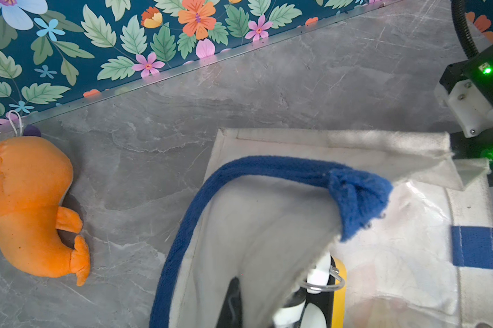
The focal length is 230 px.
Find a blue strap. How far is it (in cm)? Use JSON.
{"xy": [477, 242], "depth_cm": 24.5}
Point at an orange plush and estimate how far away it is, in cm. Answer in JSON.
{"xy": [20, 177], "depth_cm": 31.9}
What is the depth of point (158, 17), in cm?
41.4
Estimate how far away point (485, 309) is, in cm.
23.9
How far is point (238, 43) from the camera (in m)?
0.517
